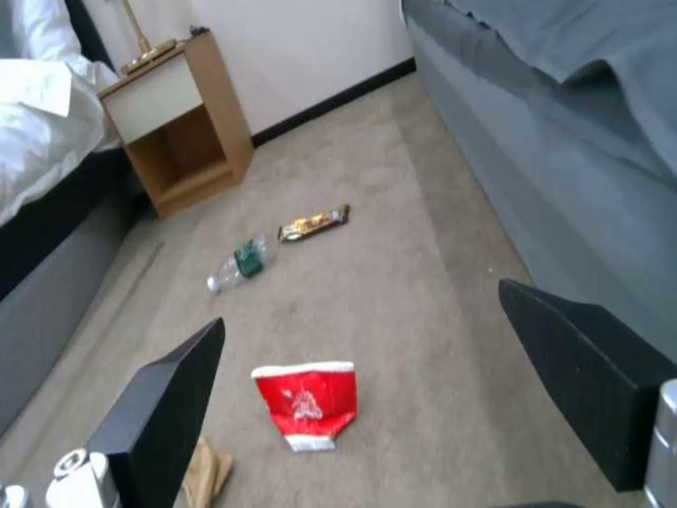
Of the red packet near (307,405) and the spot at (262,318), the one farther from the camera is the spot at (262,318).
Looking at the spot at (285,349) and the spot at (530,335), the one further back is the spot at (285,349).
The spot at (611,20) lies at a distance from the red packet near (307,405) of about 48 centimetres.
